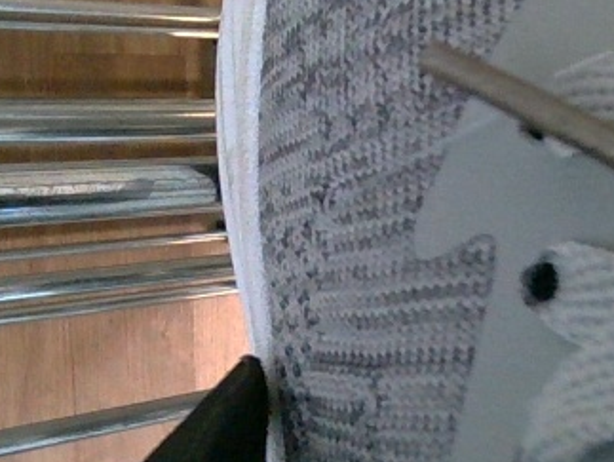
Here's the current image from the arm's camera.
Depth estimate for pixel (512, 436), please. No need to be exact. Answer: The camera sees pixel (512, 436) at a depth of 64 millimetres.
Depth estimate for pixel (559, 80), please. No need to be exact. Answer: The camera sees pixel (559, 80) at a depth of 65 millimetres.
Depth estimate for pixel (185, 308), please. No need to be exact. Answer: The camera sees pixel (185, 308) at a depth of 697 millimetres.
Depth estimate for pixel (582, 211), please. No need to be exact. Answer: The camera sees pixel (582, 211) at a depth of 63 millimetres.
